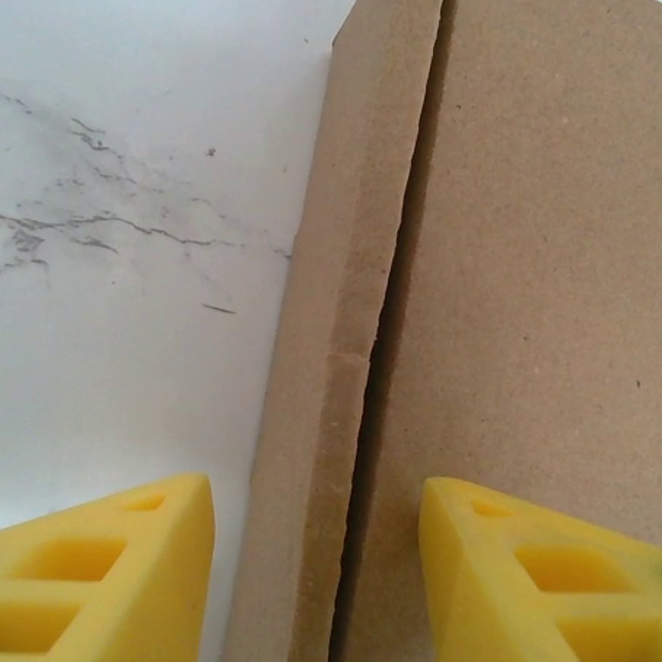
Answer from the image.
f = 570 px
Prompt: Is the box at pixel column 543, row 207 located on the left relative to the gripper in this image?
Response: No.

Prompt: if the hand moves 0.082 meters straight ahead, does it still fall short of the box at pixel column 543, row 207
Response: No.

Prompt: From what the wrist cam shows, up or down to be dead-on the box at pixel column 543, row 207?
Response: Up.

